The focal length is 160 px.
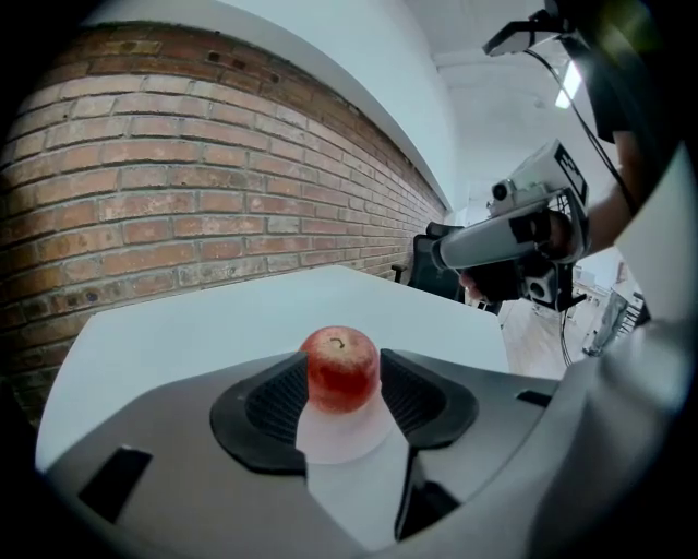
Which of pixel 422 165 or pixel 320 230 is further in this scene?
pixel 422 165

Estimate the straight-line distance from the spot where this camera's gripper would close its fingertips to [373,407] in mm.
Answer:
95

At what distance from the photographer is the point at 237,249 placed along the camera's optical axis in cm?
37.7

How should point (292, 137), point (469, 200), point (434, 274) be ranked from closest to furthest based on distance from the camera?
1. point (292, 137)
2. point (434, 274)
3. point (469, 200)

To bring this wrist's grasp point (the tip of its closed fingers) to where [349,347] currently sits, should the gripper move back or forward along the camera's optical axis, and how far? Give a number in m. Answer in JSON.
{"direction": "forward", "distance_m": 0.020}

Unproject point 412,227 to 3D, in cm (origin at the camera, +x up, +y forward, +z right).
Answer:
(42.3, 133.2, 54.4)

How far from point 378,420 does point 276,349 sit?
0.16m

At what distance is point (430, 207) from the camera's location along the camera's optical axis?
1.67 meters

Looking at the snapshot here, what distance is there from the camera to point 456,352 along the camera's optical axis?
0.23m

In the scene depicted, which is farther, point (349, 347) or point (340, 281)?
point (340, 281)

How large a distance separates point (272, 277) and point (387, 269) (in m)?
0.82

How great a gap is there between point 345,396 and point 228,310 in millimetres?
293

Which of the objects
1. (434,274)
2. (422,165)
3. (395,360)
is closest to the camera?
(395,360)

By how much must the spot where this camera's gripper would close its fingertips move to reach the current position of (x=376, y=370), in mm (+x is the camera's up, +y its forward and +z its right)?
(-17, 3, 12)

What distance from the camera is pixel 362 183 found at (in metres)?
0.69

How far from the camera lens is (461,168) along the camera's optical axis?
225.8cm

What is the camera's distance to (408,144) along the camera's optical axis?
721 mm

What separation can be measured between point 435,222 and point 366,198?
170.1 centimetres

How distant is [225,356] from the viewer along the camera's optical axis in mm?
179

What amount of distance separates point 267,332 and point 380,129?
99.3cm

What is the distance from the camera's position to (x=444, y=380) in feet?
0.20

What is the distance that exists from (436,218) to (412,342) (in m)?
2.29

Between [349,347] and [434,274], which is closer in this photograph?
[349,347]

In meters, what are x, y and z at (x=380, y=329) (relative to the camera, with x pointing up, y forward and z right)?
(-0.096, 0.290, 0.056)

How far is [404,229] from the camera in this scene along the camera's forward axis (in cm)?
119.0

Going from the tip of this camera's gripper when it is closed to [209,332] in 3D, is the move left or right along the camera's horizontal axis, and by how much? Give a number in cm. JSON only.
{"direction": "left", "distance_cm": 23.4}

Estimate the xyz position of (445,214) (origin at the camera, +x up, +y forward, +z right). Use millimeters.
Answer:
(1083, 2526, 1668)
